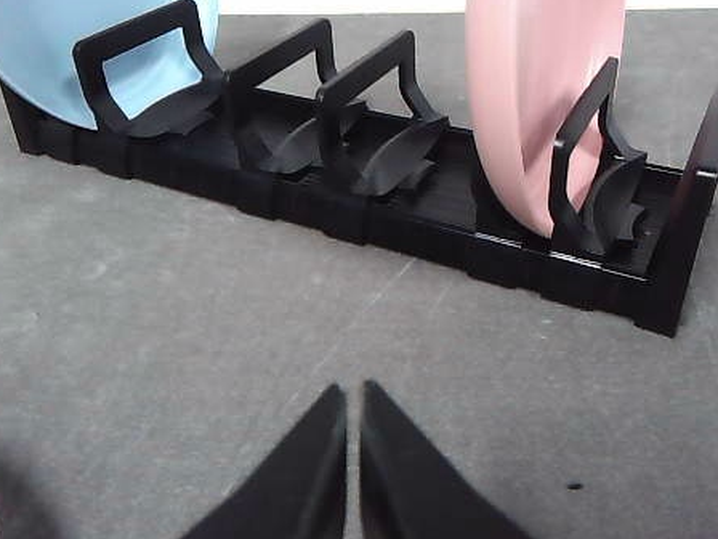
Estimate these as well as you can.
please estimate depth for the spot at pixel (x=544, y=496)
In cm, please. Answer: roughly 25.0 cm
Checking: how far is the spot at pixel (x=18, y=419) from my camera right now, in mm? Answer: roughly 283 mm
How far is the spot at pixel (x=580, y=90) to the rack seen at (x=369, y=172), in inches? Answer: roughly 5.2 in
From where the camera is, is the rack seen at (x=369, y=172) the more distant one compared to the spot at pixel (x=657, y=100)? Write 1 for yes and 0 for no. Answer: 0
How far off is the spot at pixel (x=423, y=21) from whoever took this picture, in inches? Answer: roughly 26.2 in
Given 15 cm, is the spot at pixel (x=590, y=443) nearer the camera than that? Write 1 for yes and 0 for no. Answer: 0
